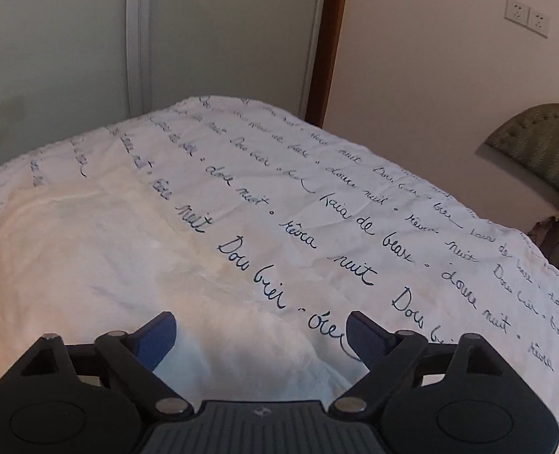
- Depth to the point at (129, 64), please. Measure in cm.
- Somewhere near 63.4 cm.
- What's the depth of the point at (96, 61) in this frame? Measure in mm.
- About 565 mm from the camera.
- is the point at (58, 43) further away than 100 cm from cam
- nope
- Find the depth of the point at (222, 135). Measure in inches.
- 16.2 in from the camera.
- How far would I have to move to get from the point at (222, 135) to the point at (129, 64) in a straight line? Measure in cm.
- Close to 47.5 cm.
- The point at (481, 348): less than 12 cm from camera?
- yep
